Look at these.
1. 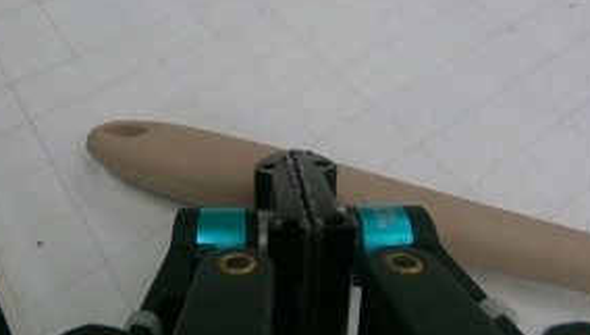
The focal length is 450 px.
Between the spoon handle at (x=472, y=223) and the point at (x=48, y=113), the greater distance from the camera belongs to the point at (x=48, y=113).
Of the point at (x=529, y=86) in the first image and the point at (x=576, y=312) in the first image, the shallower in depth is the point at (x=576, y=312) in the first image.
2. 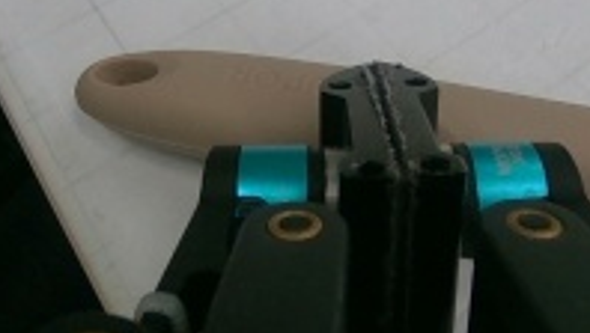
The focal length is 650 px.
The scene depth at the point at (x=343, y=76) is 0.097m.
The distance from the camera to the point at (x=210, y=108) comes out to 0.111m.
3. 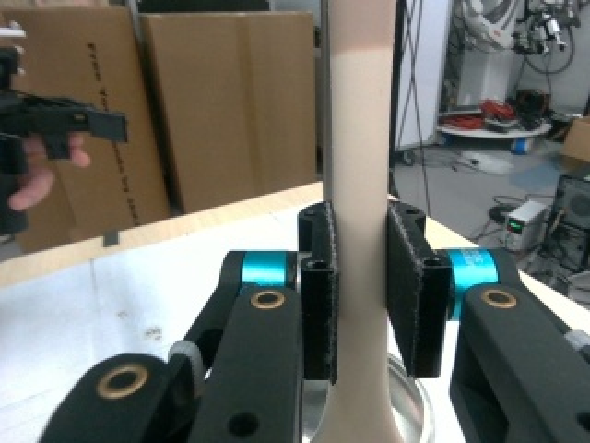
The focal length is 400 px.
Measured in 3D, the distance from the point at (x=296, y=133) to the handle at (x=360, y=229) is 2.029m.
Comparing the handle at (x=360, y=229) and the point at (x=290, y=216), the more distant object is the point at (x=290, y=216).
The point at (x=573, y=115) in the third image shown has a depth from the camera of 2.711m.
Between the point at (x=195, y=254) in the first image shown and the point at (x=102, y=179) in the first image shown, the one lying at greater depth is the point at (x=102, y=179) in the first image shown.
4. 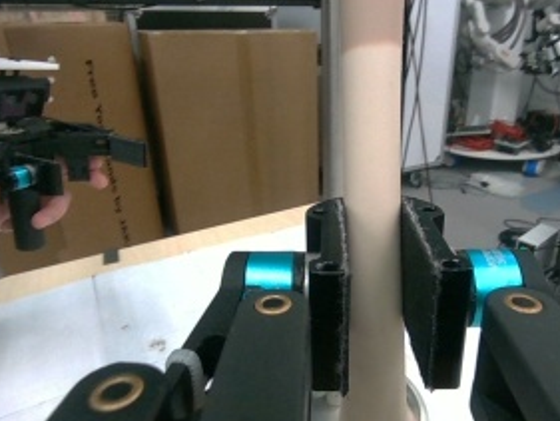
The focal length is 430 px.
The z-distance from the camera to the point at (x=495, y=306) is 0.062m.
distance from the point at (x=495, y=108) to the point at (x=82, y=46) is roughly 2.524m
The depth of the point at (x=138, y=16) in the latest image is 1.897m.
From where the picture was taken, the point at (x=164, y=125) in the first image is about 0.124m away.
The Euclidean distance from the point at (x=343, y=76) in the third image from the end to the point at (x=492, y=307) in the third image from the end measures 0.043m.
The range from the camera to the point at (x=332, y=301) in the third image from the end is 0.058m.
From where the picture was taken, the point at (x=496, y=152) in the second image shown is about 0.082m away.
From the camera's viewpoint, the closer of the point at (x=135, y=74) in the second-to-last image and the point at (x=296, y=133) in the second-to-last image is the point at (x=135, y=74) in the second-to-last image.
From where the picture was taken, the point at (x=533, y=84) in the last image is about 3.089m away.
